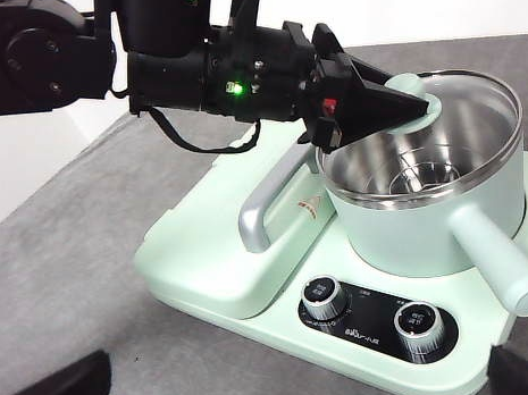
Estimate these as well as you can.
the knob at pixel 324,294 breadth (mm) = 33
